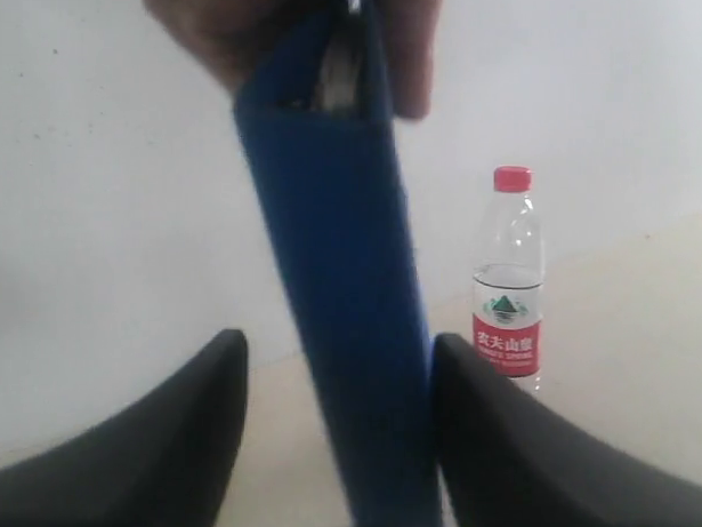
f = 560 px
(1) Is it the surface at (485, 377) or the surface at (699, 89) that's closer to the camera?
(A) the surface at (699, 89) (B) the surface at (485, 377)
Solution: (B)
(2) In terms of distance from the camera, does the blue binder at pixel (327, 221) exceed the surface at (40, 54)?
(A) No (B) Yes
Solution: (A)
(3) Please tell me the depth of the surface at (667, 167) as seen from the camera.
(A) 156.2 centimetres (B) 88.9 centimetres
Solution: (B)
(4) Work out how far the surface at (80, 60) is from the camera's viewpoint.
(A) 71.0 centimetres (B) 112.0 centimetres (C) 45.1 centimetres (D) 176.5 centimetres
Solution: (C)
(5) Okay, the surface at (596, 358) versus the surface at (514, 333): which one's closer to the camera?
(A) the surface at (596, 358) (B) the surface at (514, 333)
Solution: (B)
